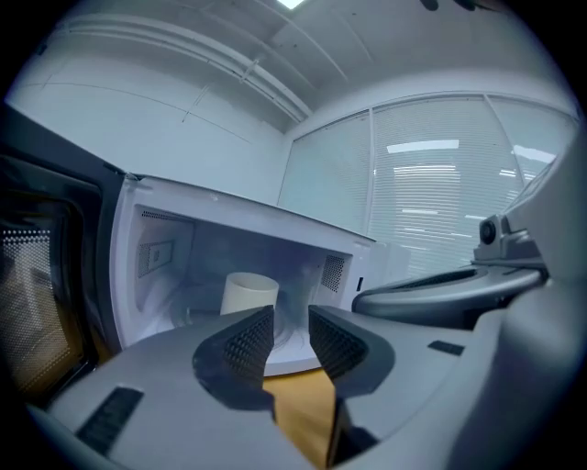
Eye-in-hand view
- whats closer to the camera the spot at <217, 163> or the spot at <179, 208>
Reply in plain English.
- Pretty sure it's the spot at <179, 208>.
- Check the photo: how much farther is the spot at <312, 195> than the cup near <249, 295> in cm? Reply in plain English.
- Looks like 121.3cm.
